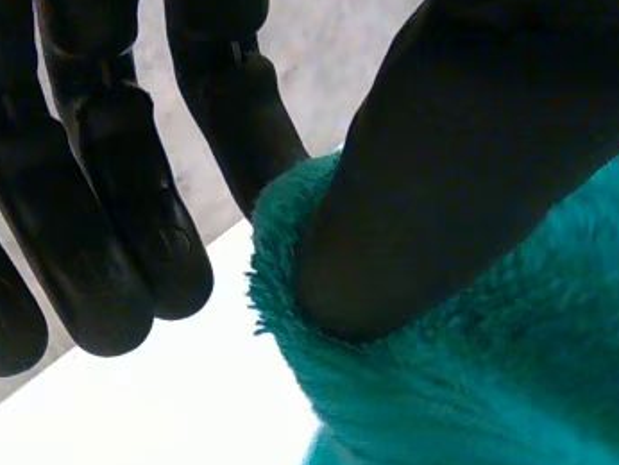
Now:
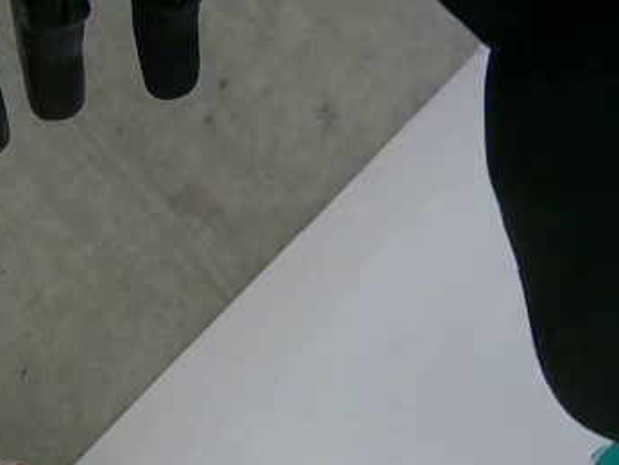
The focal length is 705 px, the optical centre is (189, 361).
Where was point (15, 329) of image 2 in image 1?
out of view
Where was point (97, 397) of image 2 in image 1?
out of view
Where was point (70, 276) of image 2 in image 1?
out of view
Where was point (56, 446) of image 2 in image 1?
out of view
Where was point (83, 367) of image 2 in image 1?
out of view
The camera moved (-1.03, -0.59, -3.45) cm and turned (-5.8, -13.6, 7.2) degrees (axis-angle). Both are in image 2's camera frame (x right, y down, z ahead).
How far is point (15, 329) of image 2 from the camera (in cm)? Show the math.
Match in image 1: out of view, so can't triangulate
Depth: about 66.3 cm
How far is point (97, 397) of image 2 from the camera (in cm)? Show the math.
Match in image 1: out of view, so can't triangulate
Depth: about 70.0 cm
